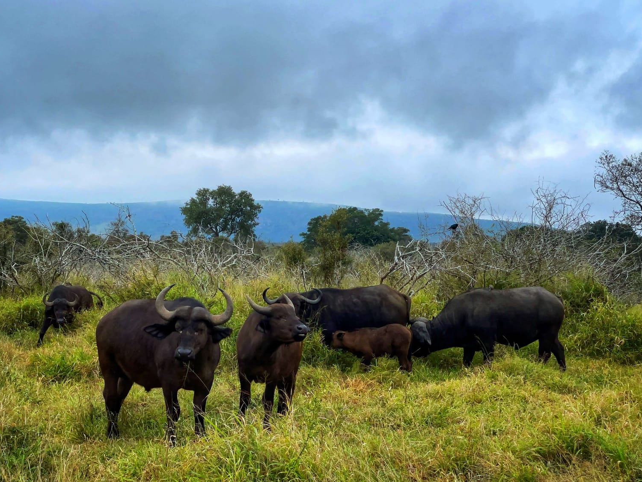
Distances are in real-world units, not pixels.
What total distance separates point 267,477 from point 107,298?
9.03 metres

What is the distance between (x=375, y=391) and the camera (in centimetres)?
626

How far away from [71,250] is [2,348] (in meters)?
6.23

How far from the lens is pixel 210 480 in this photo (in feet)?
10.7

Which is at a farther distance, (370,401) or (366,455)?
(370,401)

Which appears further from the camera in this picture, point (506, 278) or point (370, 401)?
point (506, 278)

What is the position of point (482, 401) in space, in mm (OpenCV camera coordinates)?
(1792, 1795, 5482)

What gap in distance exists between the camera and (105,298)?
1104cm

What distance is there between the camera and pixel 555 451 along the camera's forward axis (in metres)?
3.75

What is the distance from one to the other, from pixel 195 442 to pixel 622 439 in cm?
333

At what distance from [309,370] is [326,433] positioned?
3.29m

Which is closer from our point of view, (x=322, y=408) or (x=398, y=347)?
(x=322, y=408)

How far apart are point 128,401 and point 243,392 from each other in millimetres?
1621

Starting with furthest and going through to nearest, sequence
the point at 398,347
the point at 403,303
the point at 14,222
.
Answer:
the point at 14,222 > the point at 403,303 > the point at 398,347

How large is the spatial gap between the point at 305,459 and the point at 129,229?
36.0 ft

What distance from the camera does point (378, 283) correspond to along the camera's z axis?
39.8 feet

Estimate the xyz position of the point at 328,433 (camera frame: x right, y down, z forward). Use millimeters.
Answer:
(55, 1641, 4111)

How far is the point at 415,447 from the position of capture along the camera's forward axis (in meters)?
3.91

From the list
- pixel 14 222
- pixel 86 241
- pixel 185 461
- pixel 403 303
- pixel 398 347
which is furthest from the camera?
pixel 14 222

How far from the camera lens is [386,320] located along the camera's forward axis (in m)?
8.81

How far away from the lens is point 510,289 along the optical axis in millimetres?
8313

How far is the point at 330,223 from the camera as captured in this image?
17422 millimetres

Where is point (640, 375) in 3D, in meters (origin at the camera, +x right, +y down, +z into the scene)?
(3.98, 1.68, 6.24)
